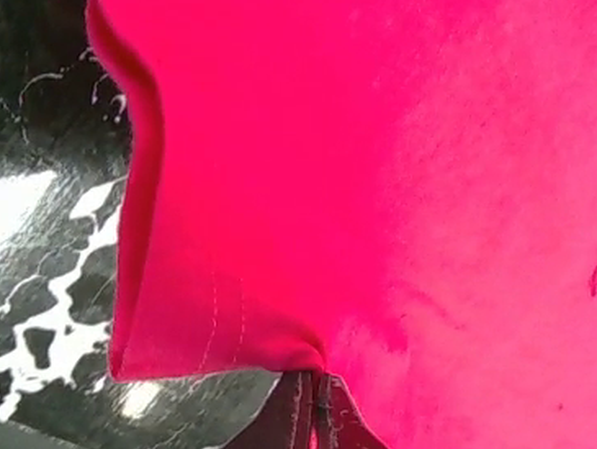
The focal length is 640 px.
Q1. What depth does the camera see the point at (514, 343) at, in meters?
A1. approx. 0.324 meters

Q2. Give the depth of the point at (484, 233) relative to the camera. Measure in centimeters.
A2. approx. 28.1 centimeters

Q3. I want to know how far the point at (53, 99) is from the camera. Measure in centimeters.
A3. approx. 18.7 centimeters

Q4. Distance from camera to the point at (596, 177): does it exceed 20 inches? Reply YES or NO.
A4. NO

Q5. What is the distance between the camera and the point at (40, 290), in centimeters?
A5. approx. 20.8 centimeters

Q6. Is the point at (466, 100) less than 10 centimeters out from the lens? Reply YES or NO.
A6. NO

